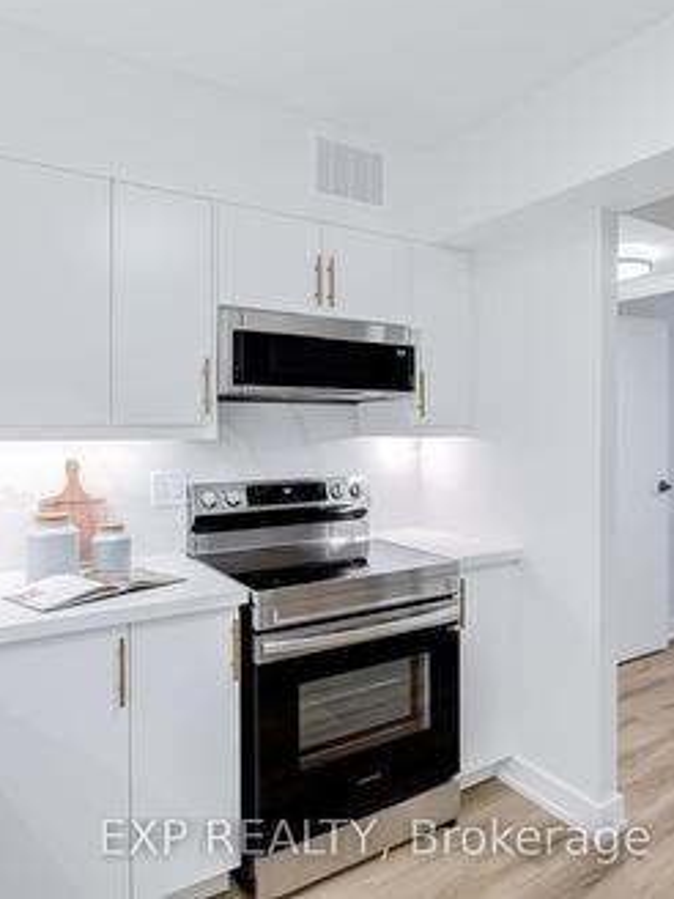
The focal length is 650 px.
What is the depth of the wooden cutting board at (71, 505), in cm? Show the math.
Opposite edges: (69, 458), (84, 565)
Real size ≈ 35.6 cm
Apparent size = √((84 − 69)² + (565 − 458)²) = 108 px
Distance = focal length × real size / apparent size = 650 × 35.6 / 108 = 214.3 cm
